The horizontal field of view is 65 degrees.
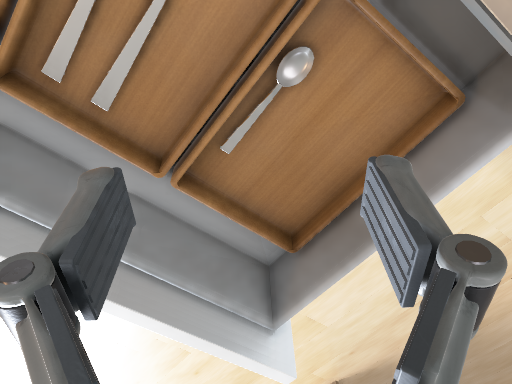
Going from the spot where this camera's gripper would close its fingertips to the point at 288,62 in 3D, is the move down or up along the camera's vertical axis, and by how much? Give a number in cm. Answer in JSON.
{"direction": "up", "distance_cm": 11.7}

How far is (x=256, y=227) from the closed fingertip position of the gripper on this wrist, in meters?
0.30

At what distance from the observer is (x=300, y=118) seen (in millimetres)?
388

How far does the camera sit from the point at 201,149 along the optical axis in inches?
14.88

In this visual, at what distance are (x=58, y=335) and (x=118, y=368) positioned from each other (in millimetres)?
2094

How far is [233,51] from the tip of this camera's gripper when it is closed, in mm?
247

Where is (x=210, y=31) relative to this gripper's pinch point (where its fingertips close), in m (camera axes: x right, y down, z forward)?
(-0.035, -0.139, 0.202)

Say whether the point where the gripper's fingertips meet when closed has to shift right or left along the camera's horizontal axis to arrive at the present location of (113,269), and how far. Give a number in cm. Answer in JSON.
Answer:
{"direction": "left", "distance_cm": 4.1}

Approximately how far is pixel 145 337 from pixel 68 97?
1614 millimetres

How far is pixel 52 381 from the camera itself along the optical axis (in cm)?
7.3

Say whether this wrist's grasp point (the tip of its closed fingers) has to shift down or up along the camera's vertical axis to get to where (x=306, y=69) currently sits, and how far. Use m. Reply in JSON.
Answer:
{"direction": "up", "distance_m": 0.112}

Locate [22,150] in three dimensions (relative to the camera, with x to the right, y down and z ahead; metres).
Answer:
(-0.225, -0.040, 0.385)

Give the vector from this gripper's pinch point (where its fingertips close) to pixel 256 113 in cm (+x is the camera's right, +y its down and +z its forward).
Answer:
(0.4, -7.7, 24.1)

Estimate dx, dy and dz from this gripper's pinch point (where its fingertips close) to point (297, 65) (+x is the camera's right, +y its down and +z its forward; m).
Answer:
(0.040, -0.115, 0.220)

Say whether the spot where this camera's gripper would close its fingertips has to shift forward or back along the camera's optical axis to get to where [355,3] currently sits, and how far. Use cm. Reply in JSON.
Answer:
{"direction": "forward", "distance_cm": 17.2}

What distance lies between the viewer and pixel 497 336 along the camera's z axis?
6.017 ft

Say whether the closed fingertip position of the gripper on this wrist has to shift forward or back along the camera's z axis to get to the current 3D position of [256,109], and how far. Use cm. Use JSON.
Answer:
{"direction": "forward", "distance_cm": 23.8}

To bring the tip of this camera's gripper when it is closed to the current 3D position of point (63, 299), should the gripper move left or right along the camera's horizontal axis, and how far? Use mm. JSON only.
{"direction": "left", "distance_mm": 46}

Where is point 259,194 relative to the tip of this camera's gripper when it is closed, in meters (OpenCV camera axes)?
(0.007, 0.000, 0.303)

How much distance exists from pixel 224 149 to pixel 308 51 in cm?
12.4
